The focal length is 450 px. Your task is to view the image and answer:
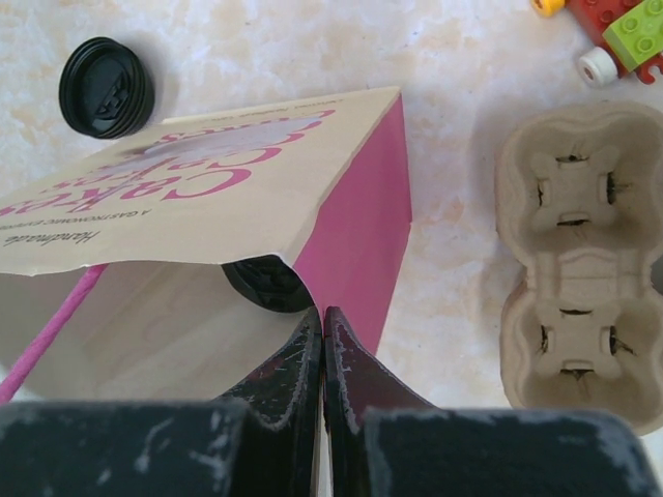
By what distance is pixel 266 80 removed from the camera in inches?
16.02

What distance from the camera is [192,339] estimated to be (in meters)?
0.267

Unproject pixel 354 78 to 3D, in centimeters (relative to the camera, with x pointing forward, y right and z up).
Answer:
(38.3, 2.0, 14.6)

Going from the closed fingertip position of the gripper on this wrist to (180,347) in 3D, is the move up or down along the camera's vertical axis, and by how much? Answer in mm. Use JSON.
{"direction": "down", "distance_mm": 35}

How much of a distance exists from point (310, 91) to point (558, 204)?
0.225 metres

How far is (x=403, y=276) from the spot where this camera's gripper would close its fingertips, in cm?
24.8

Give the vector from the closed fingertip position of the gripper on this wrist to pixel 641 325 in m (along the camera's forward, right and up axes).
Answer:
(0.138, 0.205, -0.029)

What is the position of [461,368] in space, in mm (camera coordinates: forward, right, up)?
(382, 112, -103)

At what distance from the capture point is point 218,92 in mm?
423

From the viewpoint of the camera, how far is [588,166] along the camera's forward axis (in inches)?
12.13

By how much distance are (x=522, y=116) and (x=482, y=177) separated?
0.055 m

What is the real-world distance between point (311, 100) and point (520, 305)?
237 millimetres

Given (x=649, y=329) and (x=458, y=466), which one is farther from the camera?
(x=649, y=329)

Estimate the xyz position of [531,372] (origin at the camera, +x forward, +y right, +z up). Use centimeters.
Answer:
(31.3, 14.2, -8.7)

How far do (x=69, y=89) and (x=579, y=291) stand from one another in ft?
1.564

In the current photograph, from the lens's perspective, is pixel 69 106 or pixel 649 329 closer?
pixel 649 329

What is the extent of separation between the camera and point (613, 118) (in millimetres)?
267

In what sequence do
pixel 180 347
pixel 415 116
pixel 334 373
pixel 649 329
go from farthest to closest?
pixel 415 116 → pixel 649 329 → pixel 180 347 → pixel 334 373

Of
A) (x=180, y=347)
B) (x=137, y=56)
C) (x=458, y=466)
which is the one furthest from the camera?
(x=137, y=56)

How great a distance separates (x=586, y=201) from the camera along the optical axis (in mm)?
313

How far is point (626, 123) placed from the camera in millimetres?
268

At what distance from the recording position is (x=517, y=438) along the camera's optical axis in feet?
0.104

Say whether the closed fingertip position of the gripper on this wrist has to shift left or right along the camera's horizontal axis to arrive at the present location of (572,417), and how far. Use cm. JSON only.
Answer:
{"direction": "right", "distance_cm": 2.0}

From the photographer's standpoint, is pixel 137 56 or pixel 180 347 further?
pixel 137 56

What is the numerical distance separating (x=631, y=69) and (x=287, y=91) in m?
0.265

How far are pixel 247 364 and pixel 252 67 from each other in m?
0.282

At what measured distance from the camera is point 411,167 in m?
0.377
